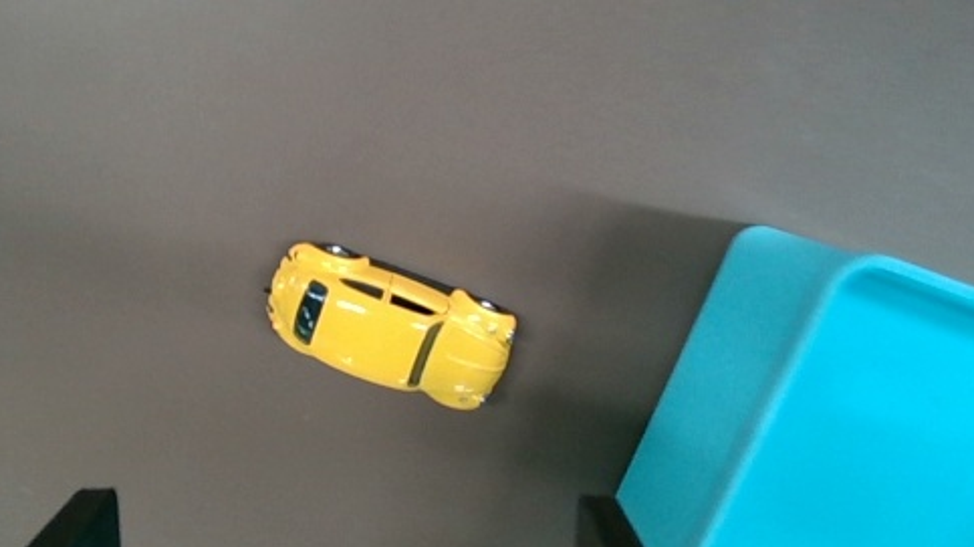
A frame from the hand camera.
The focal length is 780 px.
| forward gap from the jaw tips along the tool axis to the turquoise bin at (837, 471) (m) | 0.181 |
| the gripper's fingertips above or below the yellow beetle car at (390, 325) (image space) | below |
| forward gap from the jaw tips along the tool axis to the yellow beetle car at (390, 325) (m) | 0.158 |
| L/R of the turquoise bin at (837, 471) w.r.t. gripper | right |
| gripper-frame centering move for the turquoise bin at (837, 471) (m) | right by 0.210, then down by 0.074 |
